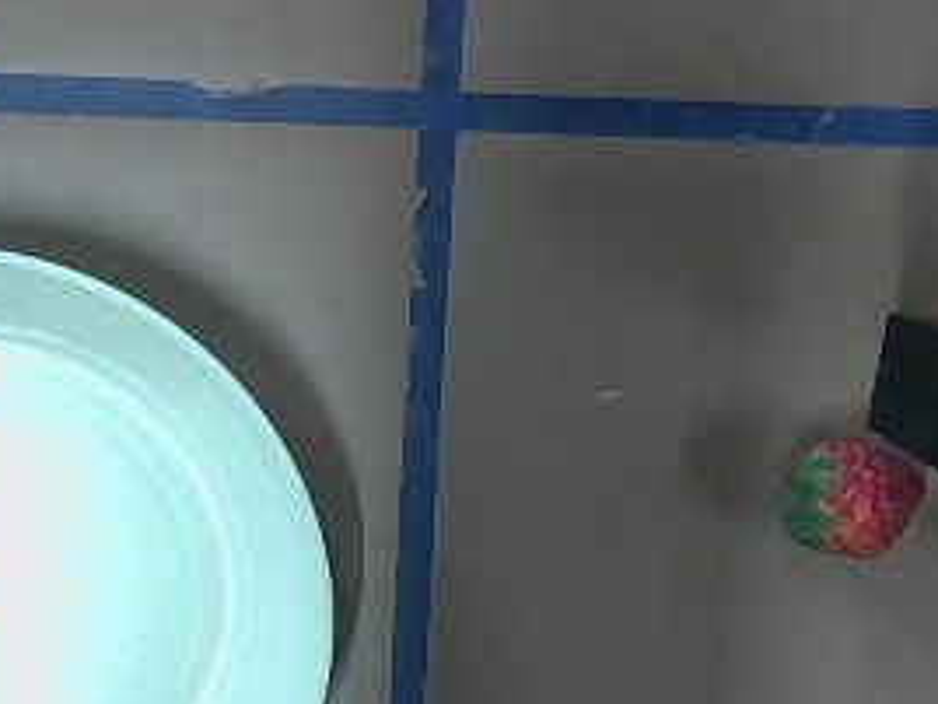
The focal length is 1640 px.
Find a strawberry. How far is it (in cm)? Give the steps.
Position in the image: (852, 492)
Endpoints: (785, 497), (922, 497)
Apparent span = 922 - 785 = 137 px
Actual span ≈ 3.5 cm
Depth = focal length * actual span / apparent span = 1640 * 3.5 / 137 = 41.9 cm
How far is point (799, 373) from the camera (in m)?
0.440
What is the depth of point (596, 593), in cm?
45.7
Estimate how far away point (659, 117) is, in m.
0.422
